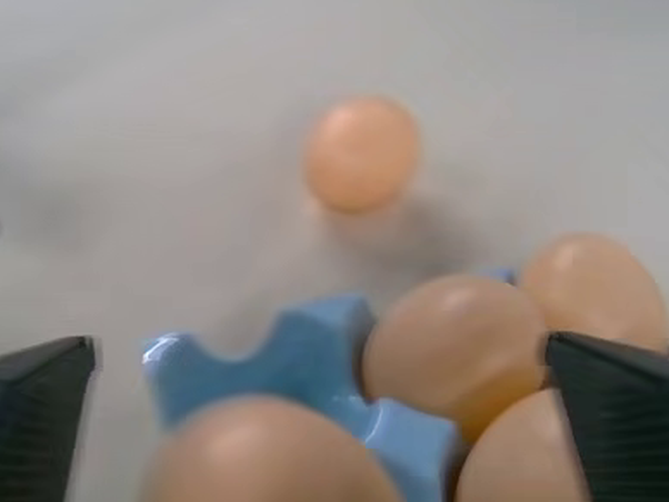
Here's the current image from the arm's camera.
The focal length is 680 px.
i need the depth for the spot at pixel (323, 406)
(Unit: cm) 16.4
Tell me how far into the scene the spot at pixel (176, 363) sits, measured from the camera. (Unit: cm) 15.8
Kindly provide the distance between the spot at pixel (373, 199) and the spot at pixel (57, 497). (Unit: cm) 20.5
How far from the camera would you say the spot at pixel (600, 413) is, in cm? 8.7
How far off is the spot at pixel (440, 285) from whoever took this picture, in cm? 17.0
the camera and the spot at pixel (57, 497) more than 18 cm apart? No
